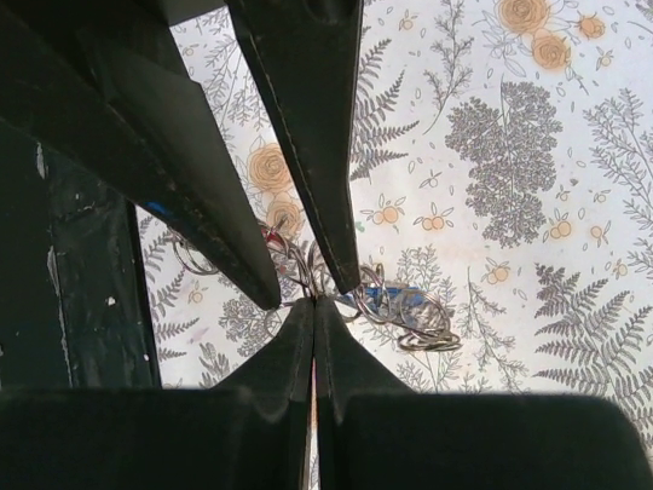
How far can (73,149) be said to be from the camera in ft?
0.25

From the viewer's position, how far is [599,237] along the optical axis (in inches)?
14.20

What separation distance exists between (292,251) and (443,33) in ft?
0.70

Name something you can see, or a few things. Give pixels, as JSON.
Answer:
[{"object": "keyring", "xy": [423, 340]}]

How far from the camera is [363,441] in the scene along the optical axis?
0.03 m

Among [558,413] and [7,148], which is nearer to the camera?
[558,413]

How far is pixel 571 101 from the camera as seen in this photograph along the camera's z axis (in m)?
0.37

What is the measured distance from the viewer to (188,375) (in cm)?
36.0

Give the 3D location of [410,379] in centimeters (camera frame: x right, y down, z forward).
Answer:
(6.2, 10.0, 35.4)

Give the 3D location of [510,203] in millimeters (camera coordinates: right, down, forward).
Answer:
(141, -31, 365)

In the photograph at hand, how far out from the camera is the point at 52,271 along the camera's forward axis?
37.1 cm

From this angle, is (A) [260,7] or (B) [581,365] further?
(B) [581,365]

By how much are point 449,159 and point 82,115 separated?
331mm

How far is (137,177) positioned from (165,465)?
6.4 centimetres

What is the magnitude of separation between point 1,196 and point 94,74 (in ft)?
1.28

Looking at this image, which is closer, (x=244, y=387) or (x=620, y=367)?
(x=244, y=387)

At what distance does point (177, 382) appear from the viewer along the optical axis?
14.14 inches

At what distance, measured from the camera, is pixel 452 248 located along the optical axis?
363mm
